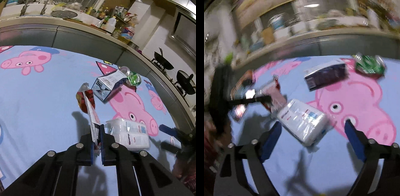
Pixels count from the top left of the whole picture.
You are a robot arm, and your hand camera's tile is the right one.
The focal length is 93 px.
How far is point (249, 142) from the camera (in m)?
0.197
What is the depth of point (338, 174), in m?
0.114
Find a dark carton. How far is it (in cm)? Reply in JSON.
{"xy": [325, 77], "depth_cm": 25.6}
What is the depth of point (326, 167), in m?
0.128
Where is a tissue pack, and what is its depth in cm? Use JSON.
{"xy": [302, 119], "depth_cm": 16.7}
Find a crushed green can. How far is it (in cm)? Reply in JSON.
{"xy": [370, 65], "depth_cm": 24.5}
